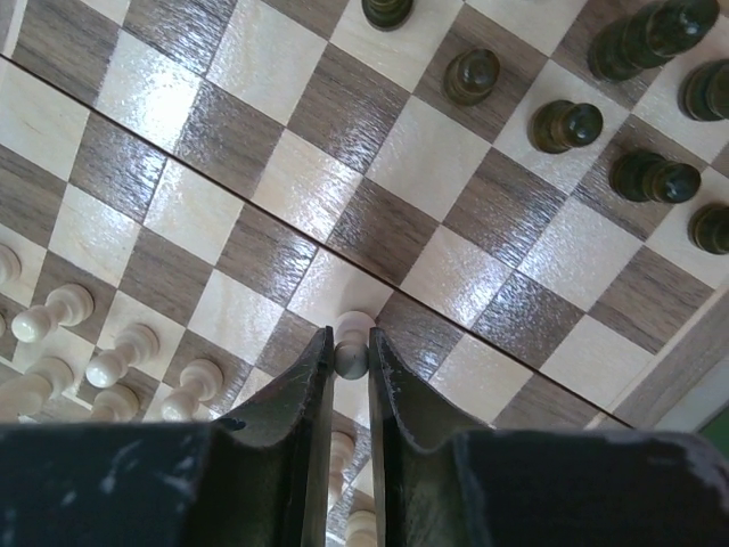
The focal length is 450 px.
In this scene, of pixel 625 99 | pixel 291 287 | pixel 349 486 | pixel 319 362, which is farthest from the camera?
pixel 349 486

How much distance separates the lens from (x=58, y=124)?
0.510ft

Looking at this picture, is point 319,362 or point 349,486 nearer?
point 319,362

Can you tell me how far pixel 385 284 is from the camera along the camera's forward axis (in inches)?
6.36

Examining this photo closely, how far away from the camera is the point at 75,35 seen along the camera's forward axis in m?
0.14

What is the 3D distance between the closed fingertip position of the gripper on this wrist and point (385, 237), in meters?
0.04

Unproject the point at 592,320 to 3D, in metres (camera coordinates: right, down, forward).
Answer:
(0.082, 0.016, 0.158)

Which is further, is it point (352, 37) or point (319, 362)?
point (352, 37)

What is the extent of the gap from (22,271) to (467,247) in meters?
0.17

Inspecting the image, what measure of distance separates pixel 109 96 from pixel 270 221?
68 millimetres

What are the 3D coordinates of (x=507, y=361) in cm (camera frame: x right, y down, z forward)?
(5.3, 3.2, 16.6)

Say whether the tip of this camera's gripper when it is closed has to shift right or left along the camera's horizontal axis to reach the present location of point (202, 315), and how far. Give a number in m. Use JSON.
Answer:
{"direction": "left", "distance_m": 0.060}

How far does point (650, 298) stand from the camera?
0.15 meters

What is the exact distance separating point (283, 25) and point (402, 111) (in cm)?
4.6

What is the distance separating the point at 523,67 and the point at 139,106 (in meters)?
0.13

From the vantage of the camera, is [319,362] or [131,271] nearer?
[319,362]

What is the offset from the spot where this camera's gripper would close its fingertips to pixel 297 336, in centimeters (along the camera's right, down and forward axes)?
(-2.2, 0.3, 2.3)

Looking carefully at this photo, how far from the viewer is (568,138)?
0.12m

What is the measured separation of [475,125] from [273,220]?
0.07m

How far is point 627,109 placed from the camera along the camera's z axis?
5.38 inches

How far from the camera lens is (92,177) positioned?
0.16m

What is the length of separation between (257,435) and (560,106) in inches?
4.61

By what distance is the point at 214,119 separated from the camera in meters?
0.15

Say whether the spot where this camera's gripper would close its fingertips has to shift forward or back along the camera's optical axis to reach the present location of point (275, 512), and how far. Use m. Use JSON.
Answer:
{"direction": "back", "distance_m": 0.095}

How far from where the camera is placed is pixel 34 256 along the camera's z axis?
0.569ft

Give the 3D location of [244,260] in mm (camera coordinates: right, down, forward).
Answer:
(-44, -6, 164)

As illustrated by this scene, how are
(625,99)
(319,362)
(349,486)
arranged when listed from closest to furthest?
(319,362) < (625,99) < (349,486)
